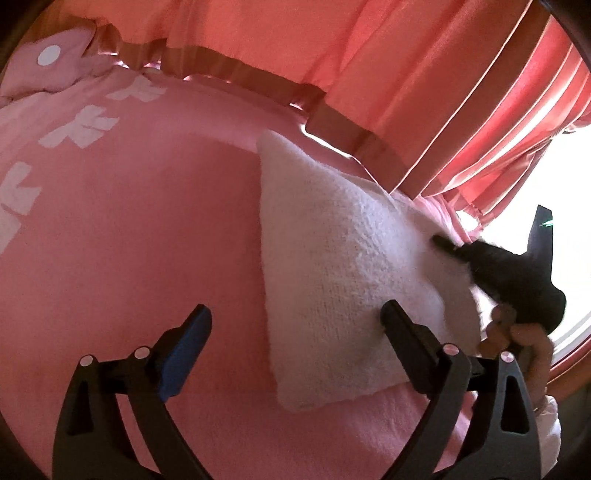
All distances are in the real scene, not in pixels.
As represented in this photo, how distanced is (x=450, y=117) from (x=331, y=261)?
15.72 inches

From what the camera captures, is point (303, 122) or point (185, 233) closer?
point (185, 233)

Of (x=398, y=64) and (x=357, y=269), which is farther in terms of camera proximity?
(x=398, y=64)

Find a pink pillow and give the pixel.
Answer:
(55, 70)

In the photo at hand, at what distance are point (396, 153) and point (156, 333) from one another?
479mm

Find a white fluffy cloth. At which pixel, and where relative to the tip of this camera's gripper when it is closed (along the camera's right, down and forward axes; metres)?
(340, 266), offset (0.028, -0.019, 0.007)

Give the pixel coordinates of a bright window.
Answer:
[517,222]

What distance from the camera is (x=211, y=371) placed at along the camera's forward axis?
4.87 inches

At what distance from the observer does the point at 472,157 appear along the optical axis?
492 millimetres

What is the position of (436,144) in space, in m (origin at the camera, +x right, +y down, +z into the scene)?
(0.307, -0.208, 0.397)

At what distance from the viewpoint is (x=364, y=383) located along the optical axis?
4.35 inches

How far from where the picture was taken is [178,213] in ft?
0.592

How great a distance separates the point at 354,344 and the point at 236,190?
0.188 metres

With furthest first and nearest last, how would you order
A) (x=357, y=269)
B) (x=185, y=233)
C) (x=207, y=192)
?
(x=207, y=192) > (x=185, y=233) > (x=357, y=269)

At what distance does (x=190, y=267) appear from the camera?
0.520 ft

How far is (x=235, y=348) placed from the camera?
0.142 metres

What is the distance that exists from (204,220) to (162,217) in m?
0.038

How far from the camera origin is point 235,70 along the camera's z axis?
33.6cm

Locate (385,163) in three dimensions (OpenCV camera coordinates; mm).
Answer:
(189, -161, 434)

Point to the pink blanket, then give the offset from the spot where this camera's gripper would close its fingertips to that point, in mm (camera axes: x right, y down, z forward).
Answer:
(129, 229), offset (-130, -43, 15)

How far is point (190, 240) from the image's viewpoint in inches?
6.73
